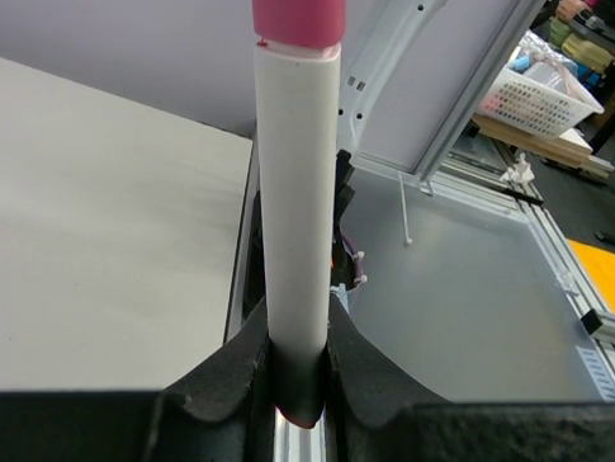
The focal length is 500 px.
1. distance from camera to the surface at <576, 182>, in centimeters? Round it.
381 centimeters.
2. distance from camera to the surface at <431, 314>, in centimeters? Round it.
60 centimeters.
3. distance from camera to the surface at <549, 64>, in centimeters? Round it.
97 centimeters.
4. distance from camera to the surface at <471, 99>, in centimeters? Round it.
78 centimeters.
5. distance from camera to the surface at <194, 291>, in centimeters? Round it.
49 centimeters.
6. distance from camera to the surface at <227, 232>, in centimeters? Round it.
57 centimeters.
